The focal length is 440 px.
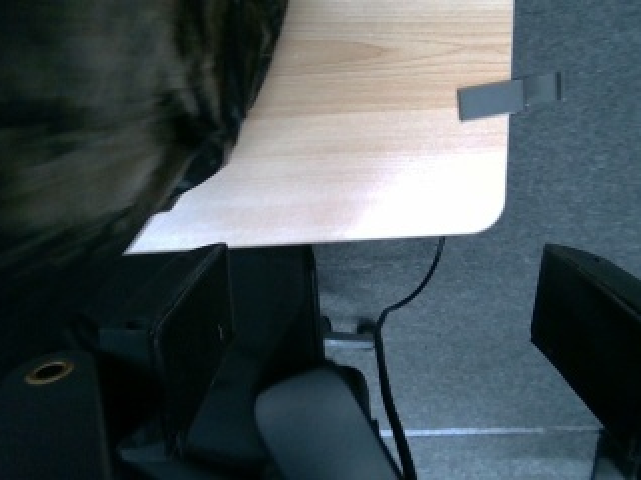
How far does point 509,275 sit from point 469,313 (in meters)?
0.132

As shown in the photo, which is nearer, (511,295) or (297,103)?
(297,103)

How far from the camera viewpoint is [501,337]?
1053 millimetres

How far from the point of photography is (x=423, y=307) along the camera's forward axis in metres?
1.043

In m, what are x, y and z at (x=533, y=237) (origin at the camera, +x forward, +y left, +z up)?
(0.970, -0.490, 0.007)

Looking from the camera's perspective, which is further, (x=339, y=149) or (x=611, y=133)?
(x=611, y=133)

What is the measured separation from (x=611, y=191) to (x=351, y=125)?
0.879 metres

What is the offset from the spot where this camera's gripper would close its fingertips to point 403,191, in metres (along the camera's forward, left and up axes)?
(0.207, -0.046, 0.043)

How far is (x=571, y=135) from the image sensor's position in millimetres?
894

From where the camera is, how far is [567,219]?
3.121 feet

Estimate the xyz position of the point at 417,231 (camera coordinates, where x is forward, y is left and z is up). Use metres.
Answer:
(0.326, -0.074, 0.007)

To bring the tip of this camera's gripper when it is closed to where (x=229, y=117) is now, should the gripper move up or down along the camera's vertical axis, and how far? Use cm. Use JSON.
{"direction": "up", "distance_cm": 7.7}

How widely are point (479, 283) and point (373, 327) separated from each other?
0.276 m

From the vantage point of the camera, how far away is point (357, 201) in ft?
1.058

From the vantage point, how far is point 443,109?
299 mm

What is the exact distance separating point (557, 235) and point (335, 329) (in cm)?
56.9

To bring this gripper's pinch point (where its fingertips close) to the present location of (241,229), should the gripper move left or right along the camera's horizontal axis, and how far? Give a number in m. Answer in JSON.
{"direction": "left", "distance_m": 0.075}

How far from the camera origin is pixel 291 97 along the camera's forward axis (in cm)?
30.3

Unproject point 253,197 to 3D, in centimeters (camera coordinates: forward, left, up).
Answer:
(32.6, 4.9, 3.2)

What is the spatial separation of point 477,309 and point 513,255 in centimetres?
15.6

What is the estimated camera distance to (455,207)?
1.047ft

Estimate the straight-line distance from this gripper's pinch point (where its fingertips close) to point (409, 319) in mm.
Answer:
984

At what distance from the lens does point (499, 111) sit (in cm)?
29.6

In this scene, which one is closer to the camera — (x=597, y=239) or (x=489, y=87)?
(x=489, y=87)

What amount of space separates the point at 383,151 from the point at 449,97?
5.8cm
